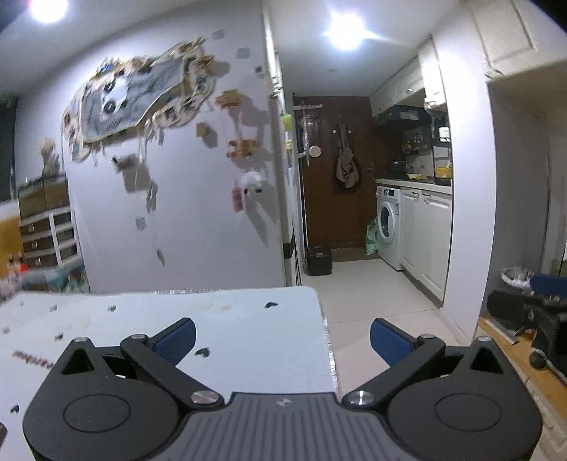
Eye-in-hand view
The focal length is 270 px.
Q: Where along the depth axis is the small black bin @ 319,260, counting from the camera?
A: 266 cm
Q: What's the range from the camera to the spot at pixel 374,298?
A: 212 cm
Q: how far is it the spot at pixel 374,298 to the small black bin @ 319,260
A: 74 cm
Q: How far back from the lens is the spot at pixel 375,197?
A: 315 cm
